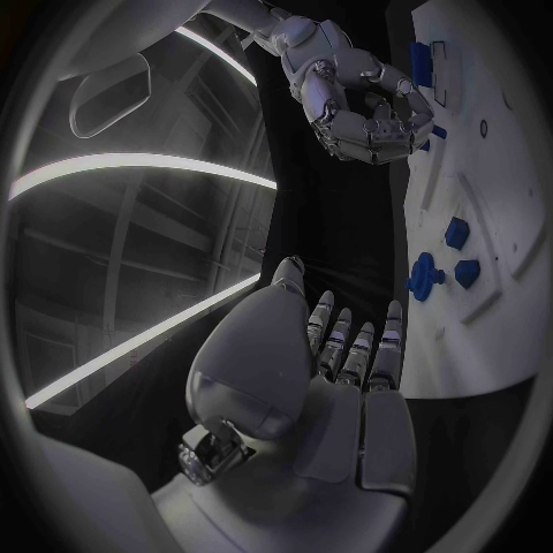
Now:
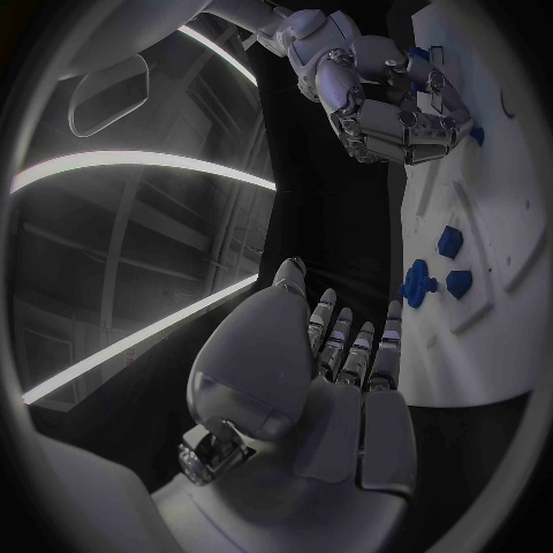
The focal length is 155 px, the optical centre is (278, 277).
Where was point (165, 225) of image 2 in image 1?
[166, 226]
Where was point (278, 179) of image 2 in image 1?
[278, 178]
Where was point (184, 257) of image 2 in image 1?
[186, 258]
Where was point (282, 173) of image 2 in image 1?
[283, 172]
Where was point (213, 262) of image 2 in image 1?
[215, 262]
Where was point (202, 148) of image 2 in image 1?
[202, 148]
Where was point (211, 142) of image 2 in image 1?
[211, 142]
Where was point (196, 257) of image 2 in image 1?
[198, 258]
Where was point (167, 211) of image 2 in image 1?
[168, 212]
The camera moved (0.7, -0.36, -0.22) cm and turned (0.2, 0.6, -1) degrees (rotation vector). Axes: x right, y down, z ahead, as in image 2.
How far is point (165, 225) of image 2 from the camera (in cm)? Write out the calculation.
Match in image 1: (166, 226)
Lens distortion: too large to triangulate
Depth ≈ 164.0 cm
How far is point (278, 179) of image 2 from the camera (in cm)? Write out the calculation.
Match in image 1: (278, 178)
Lens distortion: too large to triangulate
Depth ≈ 148.3 cm
